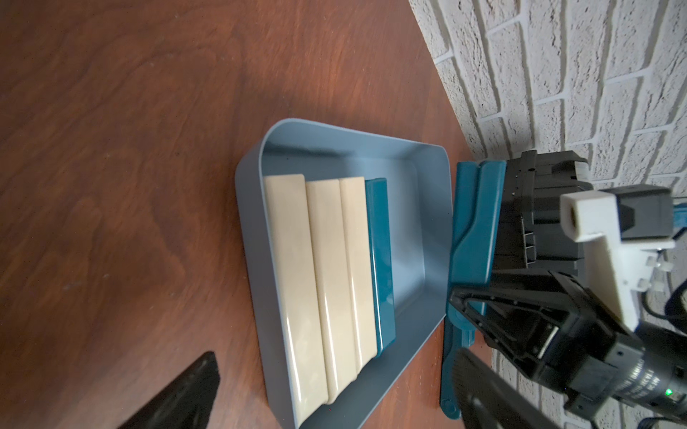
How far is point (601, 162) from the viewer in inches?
21.41

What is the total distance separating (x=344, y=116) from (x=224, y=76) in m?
0.107

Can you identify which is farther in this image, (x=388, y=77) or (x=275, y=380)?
(x=388, y=77)

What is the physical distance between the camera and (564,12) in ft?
1.105

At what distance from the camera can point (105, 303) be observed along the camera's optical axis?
101 millimetres

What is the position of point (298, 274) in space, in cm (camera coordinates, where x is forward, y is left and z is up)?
(13.3, 2.3, -2.9)

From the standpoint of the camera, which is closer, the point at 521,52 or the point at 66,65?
the point at 66,65

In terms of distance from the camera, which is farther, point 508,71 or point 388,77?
point 508,71

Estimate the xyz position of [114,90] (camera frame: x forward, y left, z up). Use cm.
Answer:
(10.5, 9.9, 5.3)

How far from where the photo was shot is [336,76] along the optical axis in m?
0.213

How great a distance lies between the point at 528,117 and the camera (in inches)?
19.30

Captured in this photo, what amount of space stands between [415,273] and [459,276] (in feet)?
0.345

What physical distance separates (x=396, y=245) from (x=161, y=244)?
226mm

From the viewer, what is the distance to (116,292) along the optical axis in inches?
4.08

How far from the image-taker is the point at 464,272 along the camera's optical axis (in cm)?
20.8

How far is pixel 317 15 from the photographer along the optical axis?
196 millimetres

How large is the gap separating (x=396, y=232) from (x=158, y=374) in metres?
0.232
